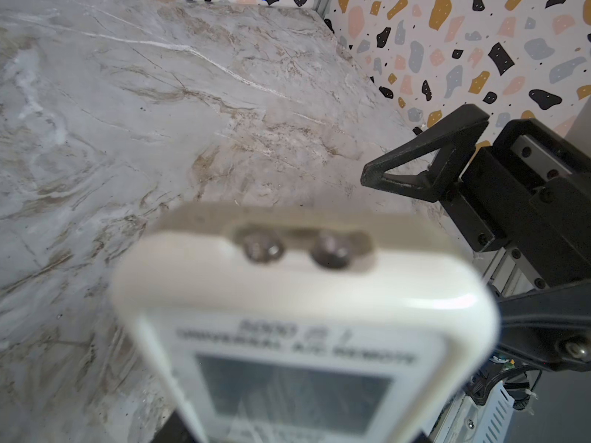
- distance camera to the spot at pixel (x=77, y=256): 23.3 cm
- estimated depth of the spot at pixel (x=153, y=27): 41.3 cm
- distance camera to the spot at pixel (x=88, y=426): 18.6 cm
